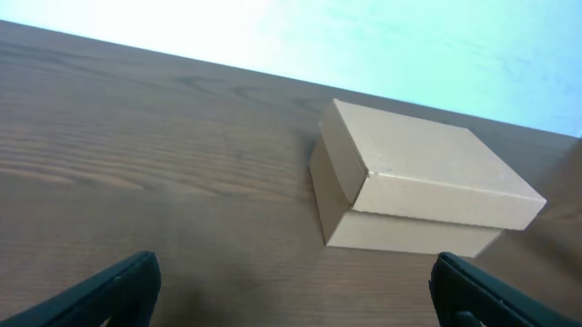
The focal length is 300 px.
What is the current distance between the fingertips and the box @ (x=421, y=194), in cm? Roughly is fine. Reply in plain English.
Looks like 20 centimetres.

